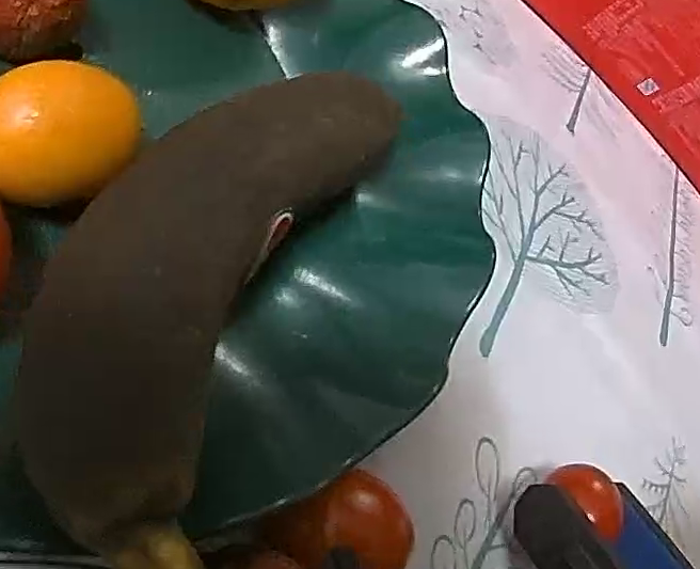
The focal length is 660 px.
For this image, determine the depth of the surface at (x=620, y=253).
A: 164.2 cm B: 91.3 cm C: 28.2 cm D: 50.8 cm
-> C
For this image, determine the depth of the surface at (x=537, y=50).
A: 32.6 cm B: 52.3 cm
-> A
For this image, determine the depth of the surface at (x=228, y=359).
A: 25.6 cm B: 14.2 cm C: 7.9 cm
-> B
For this image, determine the depth of the surface at (x=657, y=305).
A: 42.5 cm B: 28.6 cm
-> B
For this image, determine the depth of the surface at (x=256, y=317).
A: 24.5 cm B: 15.2 cm C: 9.4 cm
-> B
For this image, determine the depth of the surface at (x=157, y=261).
A: 10.6 cm B: 6.8 cm C: 2.8 cm D: 4.3 cm
-> A
